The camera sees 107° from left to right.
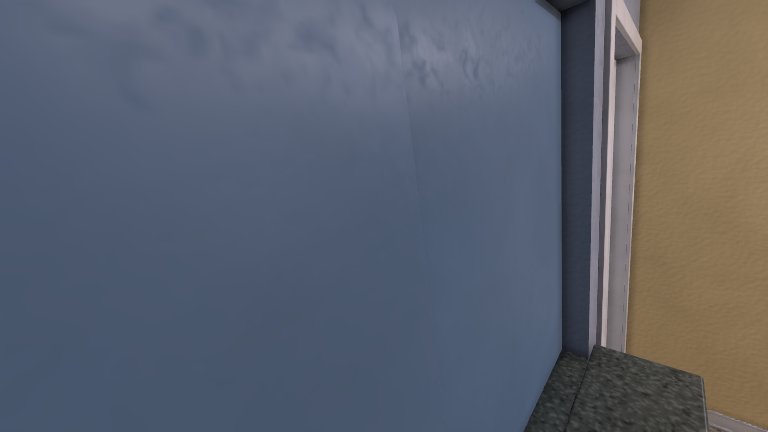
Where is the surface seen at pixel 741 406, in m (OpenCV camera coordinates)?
(1.918, 1.022, 1.528)

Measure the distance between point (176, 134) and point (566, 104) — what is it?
913 mm

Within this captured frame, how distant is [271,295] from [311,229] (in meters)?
0.054

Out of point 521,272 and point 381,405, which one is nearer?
point 381,405

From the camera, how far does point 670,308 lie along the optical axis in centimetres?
162.9

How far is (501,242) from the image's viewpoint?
21.54 inches

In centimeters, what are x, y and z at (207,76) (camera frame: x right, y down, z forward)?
(-10.1, -8.0, 16.3)

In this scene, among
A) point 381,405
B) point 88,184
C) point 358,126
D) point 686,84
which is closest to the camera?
point 88,184

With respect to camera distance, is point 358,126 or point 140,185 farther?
point 358,126

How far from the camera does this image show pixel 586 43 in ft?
2.359

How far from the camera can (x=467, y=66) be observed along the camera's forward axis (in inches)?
16.62

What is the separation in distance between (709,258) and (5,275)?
2289 millimetres

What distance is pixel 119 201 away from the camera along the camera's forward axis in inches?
5.51

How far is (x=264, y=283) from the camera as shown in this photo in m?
0.194

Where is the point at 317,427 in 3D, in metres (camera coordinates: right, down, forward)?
(-0.054, 0.172, 0.231)

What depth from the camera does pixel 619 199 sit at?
5.215 ft

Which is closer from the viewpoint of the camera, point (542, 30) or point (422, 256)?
point (422, 256)

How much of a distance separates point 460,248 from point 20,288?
1.371ft

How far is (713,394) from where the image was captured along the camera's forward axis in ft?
5.232

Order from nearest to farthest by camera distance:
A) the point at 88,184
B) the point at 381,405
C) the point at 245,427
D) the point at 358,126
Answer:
1. the point at 88,184
2. the point at 245,427
3. the point at 358,126
4. the point at 381,405

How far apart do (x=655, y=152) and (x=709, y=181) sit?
25.7 cm

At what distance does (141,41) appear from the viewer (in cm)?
14.2

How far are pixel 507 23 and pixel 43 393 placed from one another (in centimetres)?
68.3
